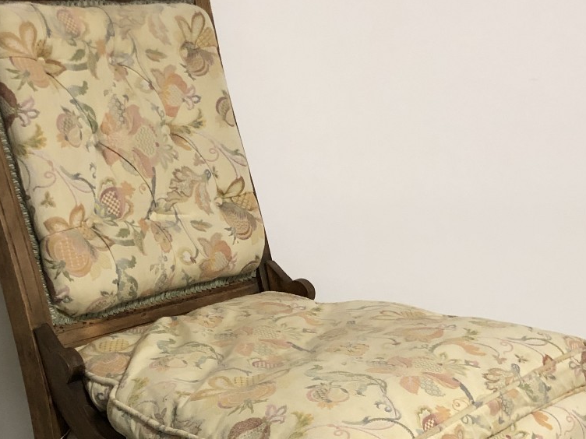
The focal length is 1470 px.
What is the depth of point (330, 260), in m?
2.25
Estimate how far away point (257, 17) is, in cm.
210.4
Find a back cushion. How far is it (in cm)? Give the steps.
Position in the image: (121, 149)
Edge pixels: (56, 5), (187, 289)
Span in pixels = √((187 − 56)² + (289 − 5)²) = 313 px
Physical span ≈ 38.3 cm
Distance = focal length × physical span ÷ span in pixels = 1470 × 38.3 ÷ 313 = 179.9 cm
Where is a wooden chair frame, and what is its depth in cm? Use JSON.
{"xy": [65, 365], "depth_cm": 169.1}
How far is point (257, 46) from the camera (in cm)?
212.1
